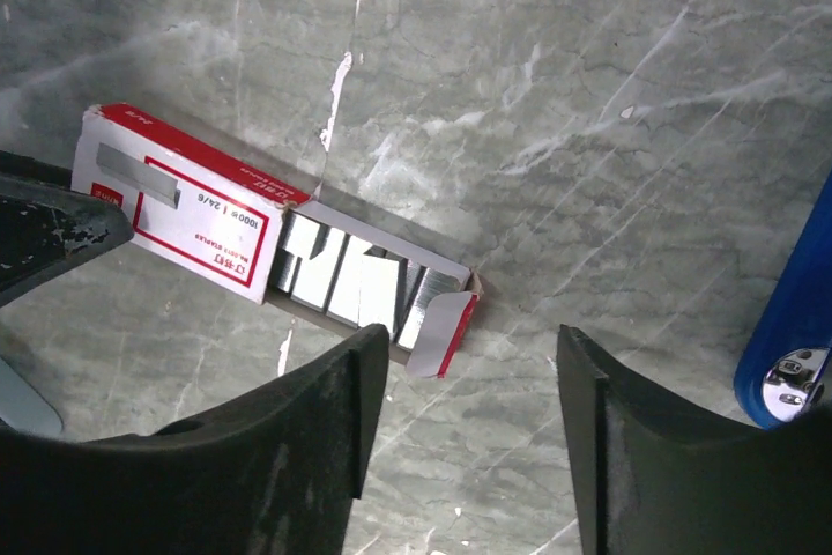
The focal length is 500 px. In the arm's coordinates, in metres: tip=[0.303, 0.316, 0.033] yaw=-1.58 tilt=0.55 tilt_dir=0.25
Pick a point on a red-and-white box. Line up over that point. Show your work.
Red-and-white box: at (205, 205)
Going straight down, the gripper lands at: (485, 306)
Error right in the image ≈ -0.085 m
Error up in the image ≈ 0.036 m
Image right, in the arm's axes = (cos(yaw), sin(yaw)) = (cos(-1.58), sin(-1.58)) = (-0.009, -1.000)
Image up, in the arm's axes = (-sin(yaw), cos(yaw)) = (1.000, -0.009)
Move = error right × image right + error up × image up = -0.085 × (-0.009, -1.000) + 0.036 × (1.000, -0.009) = (0.037, 0.085) m
New position = tip + move = (0.303, 0.316) + (0.037, 0.085) = (0.340, 0.401) m
Distance to move = √(0.037² + 0.085²) = 0.093 m
Lined up already (within 0.02 m)? 0.093 ≥ 0.02, so no
